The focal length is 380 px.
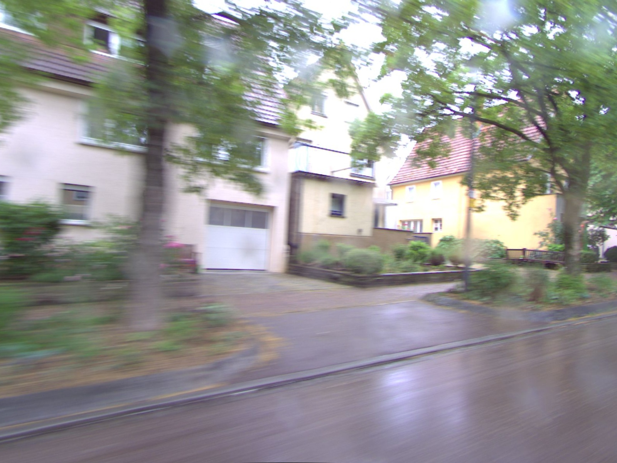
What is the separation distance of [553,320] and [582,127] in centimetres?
422

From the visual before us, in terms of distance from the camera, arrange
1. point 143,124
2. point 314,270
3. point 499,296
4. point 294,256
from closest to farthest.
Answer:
1. point 143,124
2. point 499,296
3. point 314,270
4. point 294,256

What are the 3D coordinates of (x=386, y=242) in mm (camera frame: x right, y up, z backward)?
(3326, -472, -16532)

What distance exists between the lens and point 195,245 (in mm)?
12157

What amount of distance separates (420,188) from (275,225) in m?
18.0

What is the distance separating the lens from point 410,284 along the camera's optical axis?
435 inches

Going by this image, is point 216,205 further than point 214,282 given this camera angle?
Yes

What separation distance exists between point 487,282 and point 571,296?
2199 millimetres

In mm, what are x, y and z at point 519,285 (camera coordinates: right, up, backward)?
(4955, -1216, -9206)

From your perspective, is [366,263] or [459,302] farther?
[366,263]

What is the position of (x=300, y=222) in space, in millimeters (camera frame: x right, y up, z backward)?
(-314, 319, -14230)

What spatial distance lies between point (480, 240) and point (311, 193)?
39.7 ft

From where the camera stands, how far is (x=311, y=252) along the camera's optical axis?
13.1m

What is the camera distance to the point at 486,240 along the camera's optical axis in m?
21.7

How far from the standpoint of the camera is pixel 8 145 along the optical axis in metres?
9.47

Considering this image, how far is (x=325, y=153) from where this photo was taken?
18872 millimetres

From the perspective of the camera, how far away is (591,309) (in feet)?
27.5

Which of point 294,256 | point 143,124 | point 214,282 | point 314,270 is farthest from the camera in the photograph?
point 294,256

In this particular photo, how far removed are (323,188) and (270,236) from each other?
2.79 metres

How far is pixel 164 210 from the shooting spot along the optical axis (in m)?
4.87

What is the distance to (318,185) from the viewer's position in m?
14.6

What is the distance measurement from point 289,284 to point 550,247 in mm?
15304

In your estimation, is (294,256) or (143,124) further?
(294,256)
